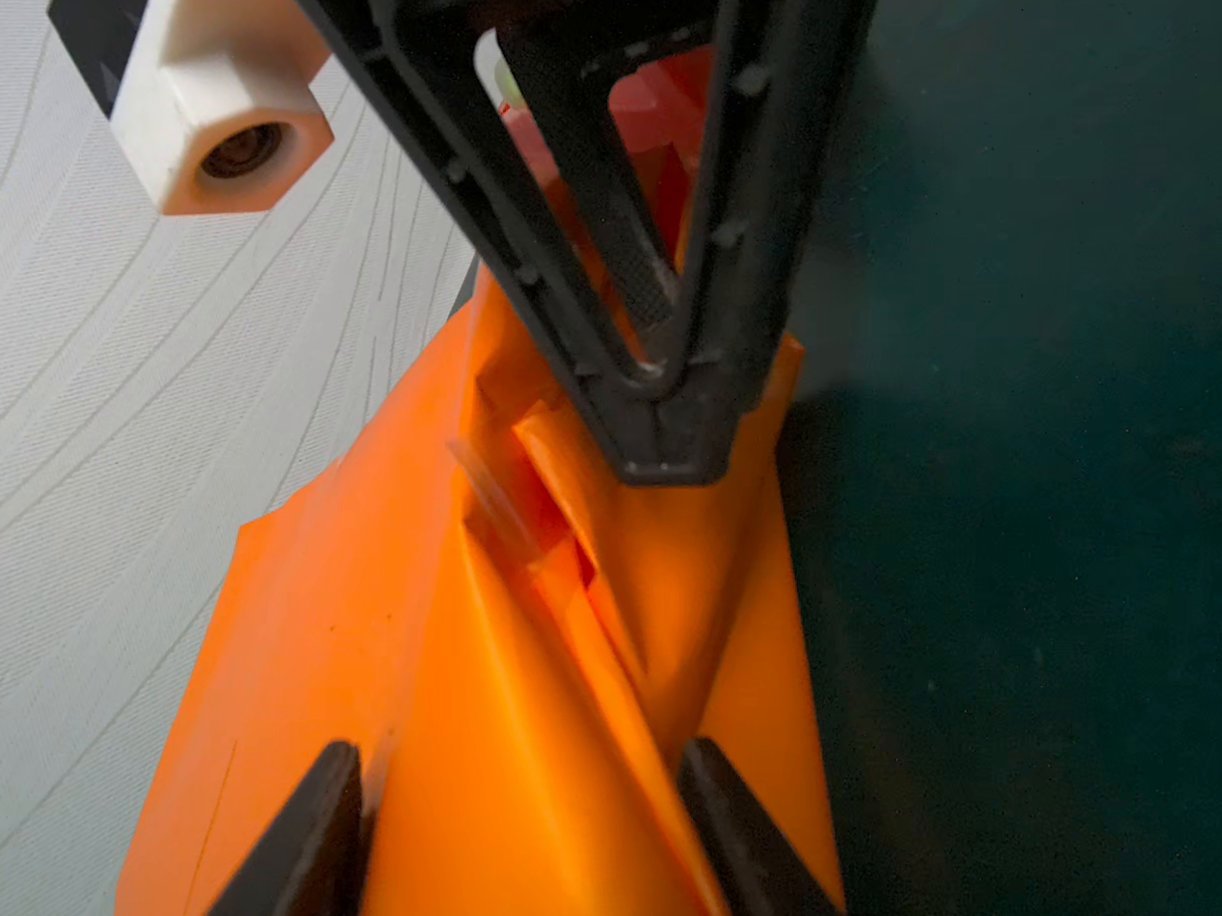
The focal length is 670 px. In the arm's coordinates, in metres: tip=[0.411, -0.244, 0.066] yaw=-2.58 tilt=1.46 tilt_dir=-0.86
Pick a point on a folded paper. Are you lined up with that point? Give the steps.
Folded paper: at (504, 657)
Where the gripper would land if lowered vertically: (789, 884)
Error right in the picture ~ 0.028 m (as if seen from straight overhead; perspective puts the point's pixel left of the landing spot)
Error up in the picture ~ -0.004 m
Picture right, in the arm's axes = (cos(yaw), sin(yaw)) = (cos(-2.58), sin(-2.58)) = (-0.846, -0.533)
Picture up, in the arm's axes = (-sin(yaw), cos(yaw)) = (0.533, -0.846)
Move = error right * picture right + error up * picture up = 0.028 * (-0.846, -0.533) + (-0.004) * (0.533, -0.846) = (-0.026, -0.012) m
Target = tip + move = (0.411, -0.244) + (-0.026, -0.012) = (0.385, -0.256) m
Length of the move = sqrt((-0.026)**2 + (-0.012)**2) = 0.029 m
Lined up (within 0.02 m)? 0.029 >= 0.02, so no
